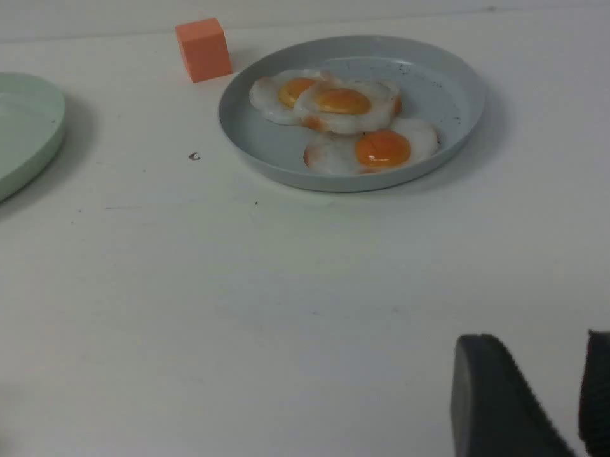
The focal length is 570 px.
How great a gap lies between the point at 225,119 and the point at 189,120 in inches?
1.81

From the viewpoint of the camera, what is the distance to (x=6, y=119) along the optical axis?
1.589ft

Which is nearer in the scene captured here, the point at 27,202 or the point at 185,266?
the point at 185,266

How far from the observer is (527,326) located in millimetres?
304

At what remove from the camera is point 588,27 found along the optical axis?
55.3 cm

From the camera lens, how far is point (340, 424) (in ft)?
0.884

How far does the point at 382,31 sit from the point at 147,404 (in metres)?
0.433

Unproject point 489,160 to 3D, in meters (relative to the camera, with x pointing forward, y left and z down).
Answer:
(0.410, -0.131, -0.048)

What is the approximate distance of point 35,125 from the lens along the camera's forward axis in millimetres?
474

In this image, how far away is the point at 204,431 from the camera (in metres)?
0.270

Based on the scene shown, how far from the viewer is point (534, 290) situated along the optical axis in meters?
0.322

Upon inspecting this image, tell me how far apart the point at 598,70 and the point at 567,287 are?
10.33 inches

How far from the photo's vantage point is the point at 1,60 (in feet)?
1.875

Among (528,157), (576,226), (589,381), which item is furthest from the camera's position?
(528,157)

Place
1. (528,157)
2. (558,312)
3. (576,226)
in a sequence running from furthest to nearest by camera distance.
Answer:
1. (528,157)
2. (576,226)
3. (558,312)

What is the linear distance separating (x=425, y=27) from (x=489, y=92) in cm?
13.3

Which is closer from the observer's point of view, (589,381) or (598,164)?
(589,381)

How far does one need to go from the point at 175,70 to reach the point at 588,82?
1.181 ft

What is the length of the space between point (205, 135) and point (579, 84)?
309 mm

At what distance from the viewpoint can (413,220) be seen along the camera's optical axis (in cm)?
36.9

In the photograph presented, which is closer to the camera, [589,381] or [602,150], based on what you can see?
[589,381]

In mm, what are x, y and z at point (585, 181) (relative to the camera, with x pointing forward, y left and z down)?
(388, -187, -32)

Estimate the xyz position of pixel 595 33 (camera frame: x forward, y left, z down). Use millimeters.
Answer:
(542, -270, -181)
